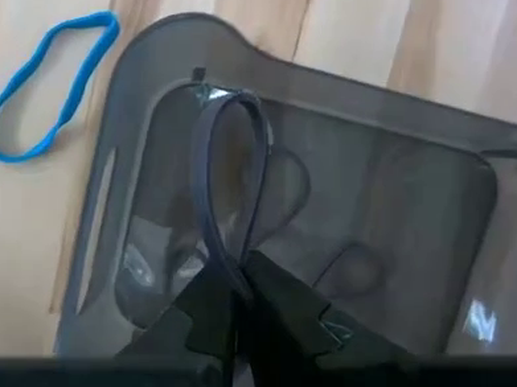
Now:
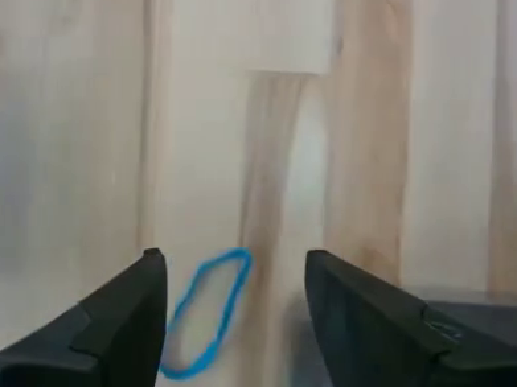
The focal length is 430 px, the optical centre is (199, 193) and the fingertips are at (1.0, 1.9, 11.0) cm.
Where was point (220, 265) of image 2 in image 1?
[80, 33]
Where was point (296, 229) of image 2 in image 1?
out of view
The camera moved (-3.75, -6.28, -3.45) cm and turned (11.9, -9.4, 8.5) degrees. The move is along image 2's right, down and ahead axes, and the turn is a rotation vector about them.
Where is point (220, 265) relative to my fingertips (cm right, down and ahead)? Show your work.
In image 1: (80, 33)
Lens distortion: small
Corrected for the turn = (80, 33) rotated by (-11.9, 9.4, -8.5) degrees = (143, 145)
Shift in y = 145 − 265 = -120 px
Pixels from centre = 145 − 193 = -48 px
Depth = (focal length × move down − pixels from centre × move ahead) / shift = (430 × (-6.28) − (-48) × (-3.45)) / (-120) = (-2700.4 − 165.6) / (-120) = -2866 / (-120) = 23.9 cm
Right of the camera = (x − centre x) × depth / focal length = (220 − 199) × 23.9 / 430 = 1.2 cm
Down from the camera = (y − centre y) × depth / focal length = (265 − 193) × 23.9 / 430 = 4.0 cm
Offset = (right, down, depth) − fingertips = (1.2, 4.0, 23.9) − (1.0, 1.9, 11.0) = (0.2, 2.1, 12.9) cm
Would closing now pinch that exact spot? no
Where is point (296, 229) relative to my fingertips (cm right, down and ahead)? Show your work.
In image 1: out of view, so can't triangulate
Depth by eye ≈ 23.0 cm
Right of the camera = (x − centre x) × depth / focal length = (296 − 199) × 23.0 / 430 = 5.2 cm
Down from the camera = (y − centre y) × depth / focal length = (229 − 193) × 23.0 / 430 = 1.9 cm
Offset = (right, down, depth) − fingertips = (5.2, 1.9, 23.0) − (1.0, 1.9, 11.0) = (4.2, 0.0, 12.0) cm
Would closing now pinch that exact spot? no
